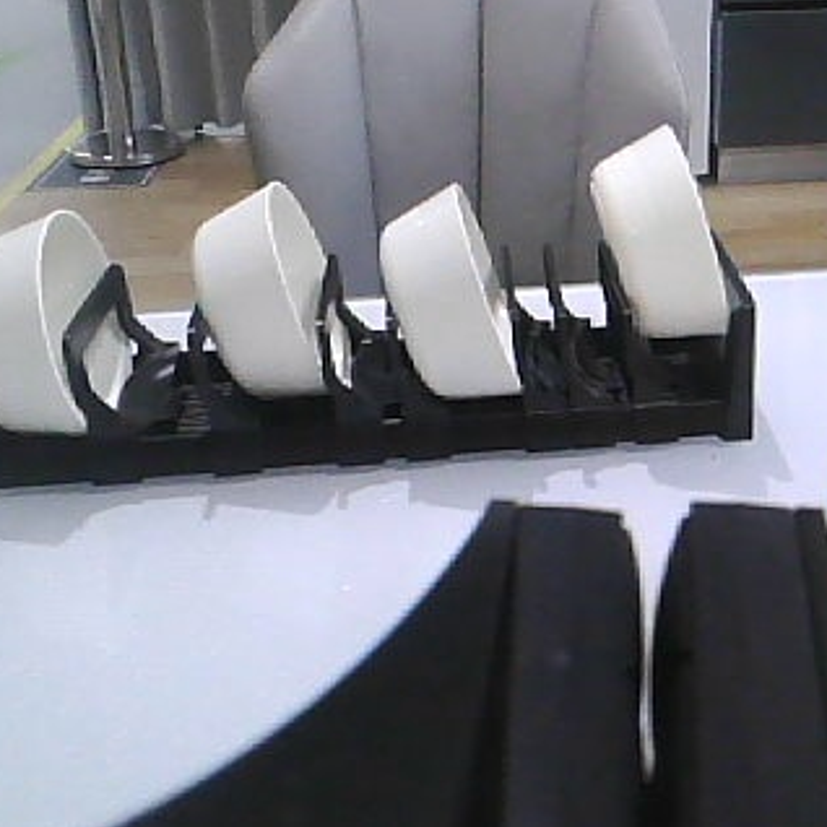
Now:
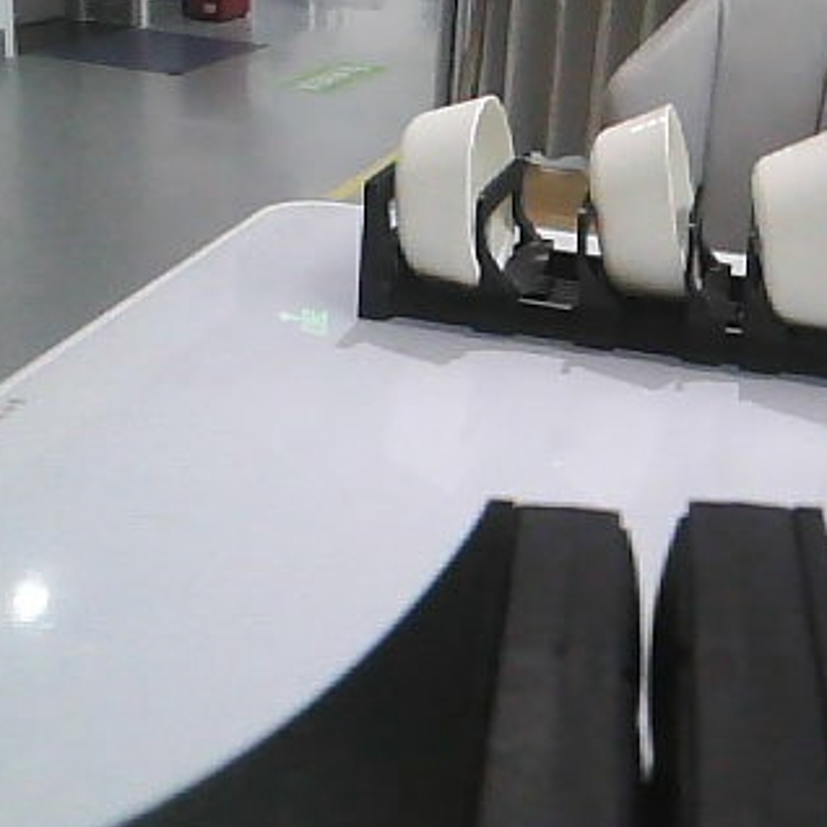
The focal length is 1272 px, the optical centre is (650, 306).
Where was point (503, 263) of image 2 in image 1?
[116, 394]
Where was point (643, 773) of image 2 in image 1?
on the gripper
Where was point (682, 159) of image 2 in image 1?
[302, 228]
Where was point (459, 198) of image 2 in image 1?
[38, 344]
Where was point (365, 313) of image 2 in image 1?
out of view
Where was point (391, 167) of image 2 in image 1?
out of view
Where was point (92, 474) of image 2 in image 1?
out of view
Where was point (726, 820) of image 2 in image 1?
on the gripper
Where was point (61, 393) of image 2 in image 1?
out of view
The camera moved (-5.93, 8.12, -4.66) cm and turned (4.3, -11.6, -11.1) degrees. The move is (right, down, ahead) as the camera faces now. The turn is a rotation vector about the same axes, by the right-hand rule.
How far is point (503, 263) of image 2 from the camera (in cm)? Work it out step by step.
Match in image 1: (116, 394)
Lens distortion: small
Without the rotation = (116, 394) rotated by (-4.3, 11.6, 11.1) degrees = (380, 407)
Parallax in y = 407 - 263 = 144 px
Pixels from centre = 407 - 306 = 101 px
Depth = (focal length * move down - pixels from centre * move ahead) / parallax = (1272 * 8.12 - 101 * (-4.66)) / 144 = (10328.64 - (-470.66)) / 144 = 10799.3 / 144 = 75.0 cm
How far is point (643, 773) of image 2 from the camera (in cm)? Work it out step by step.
Match in image 1: it moves with the camera, so can't triangulate
Depth ~ 8.2 cm
